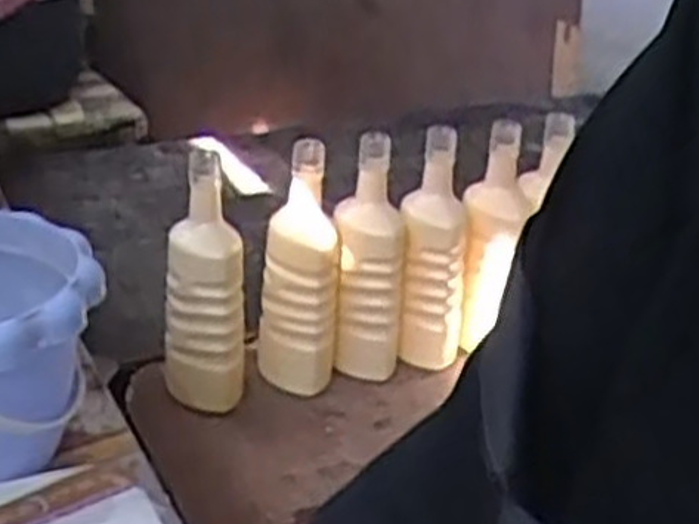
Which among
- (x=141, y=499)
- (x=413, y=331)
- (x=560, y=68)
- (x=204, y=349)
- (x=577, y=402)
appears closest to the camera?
(x=577, y=402)

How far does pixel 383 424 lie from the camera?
1.14 m

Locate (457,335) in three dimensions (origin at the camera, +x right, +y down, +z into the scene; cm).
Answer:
(11.8, 8.1, 124.5)

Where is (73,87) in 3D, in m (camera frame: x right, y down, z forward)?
(-0.567, -0.358, 2.299)

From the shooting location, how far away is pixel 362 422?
112.5 centimetres

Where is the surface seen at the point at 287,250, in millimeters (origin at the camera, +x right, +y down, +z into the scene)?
(-62, -12, 1120)

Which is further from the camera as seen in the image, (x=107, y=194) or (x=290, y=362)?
(x=107, y=194)

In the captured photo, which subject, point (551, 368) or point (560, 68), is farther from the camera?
point (560, 68)

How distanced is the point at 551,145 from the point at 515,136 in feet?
0.17

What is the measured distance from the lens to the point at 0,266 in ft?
2.05

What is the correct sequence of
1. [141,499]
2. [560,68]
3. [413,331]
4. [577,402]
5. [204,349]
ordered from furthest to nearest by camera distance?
1. [560,68]
2. [413,331]
3. [204,349]
4. [141,499]
5. [577,402]

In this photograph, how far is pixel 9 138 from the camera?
2158 mm

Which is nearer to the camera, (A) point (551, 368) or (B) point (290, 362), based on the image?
(A) point (551, 368)

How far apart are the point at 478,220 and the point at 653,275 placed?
0.98 meters

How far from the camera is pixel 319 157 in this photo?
1.12 metres

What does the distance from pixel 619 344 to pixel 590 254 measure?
31mm

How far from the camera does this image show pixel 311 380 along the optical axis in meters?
1.17

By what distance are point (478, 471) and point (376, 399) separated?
83.1 cm

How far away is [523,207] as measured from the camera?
1283mm

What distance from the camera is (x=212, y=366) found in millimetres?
1116

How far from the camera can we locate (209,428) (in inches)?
43.52

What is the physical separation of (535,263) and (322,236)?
862 mm

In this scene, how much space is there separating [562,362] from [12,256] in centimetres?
42.8
